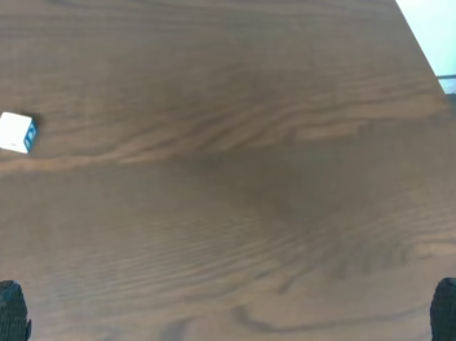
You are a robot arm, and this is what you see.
how far ahead along the gripper direction is the cube seen at (14, 133)
Measure in cm. -> 33.8 cm ahead.
Right or left: which way to slide the gripper toward the cube seen at (14, 133)? -> Left for the cube seen at (14, 133).
